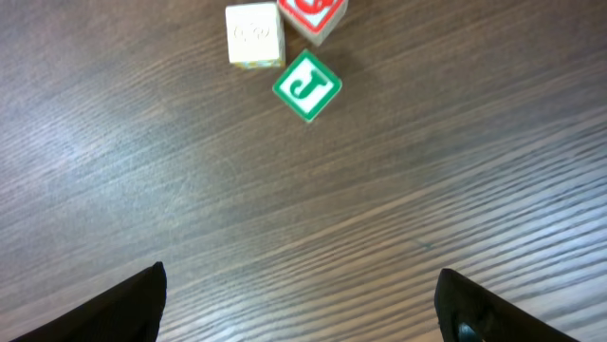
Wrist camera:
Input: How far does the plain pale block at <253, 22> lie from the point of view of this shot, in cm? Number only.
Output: 17.2
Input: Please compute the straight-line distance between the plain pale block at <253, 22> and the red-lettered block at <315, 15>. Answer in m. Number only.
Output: 0.035
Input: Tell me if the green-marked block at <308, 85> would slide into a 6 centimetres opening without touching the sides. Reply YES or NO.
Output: YES
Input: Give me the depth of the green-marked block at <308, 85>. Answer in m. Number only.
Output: 0.175
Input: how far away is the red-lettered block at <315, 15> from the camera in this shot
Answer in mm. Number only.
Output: 168
